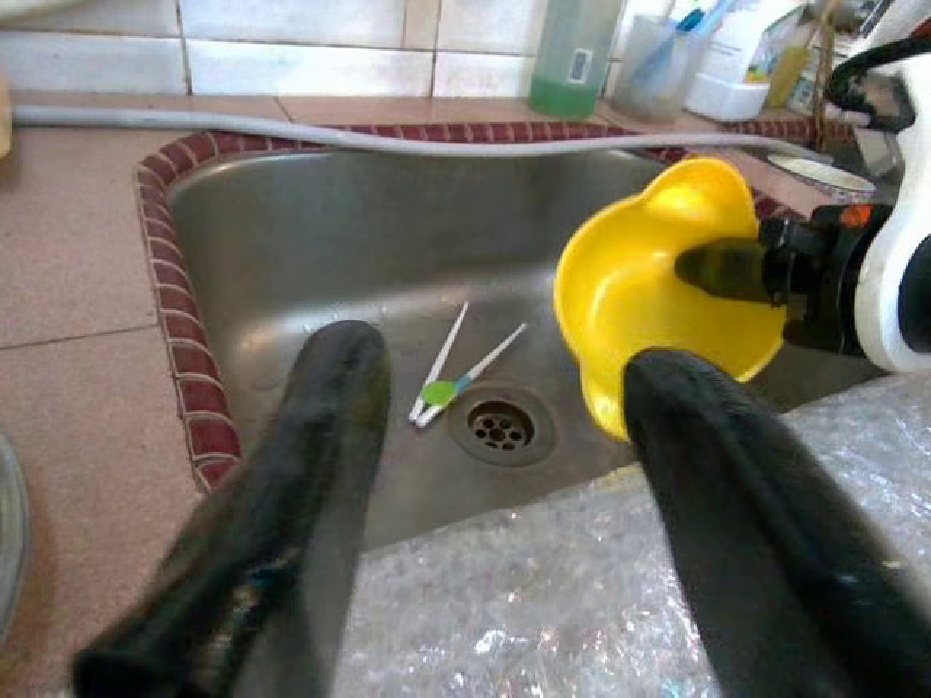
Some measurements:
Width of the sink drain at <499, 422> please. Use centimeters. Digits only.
7.8
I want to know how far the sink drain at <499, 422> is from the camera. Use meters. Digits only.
0.440
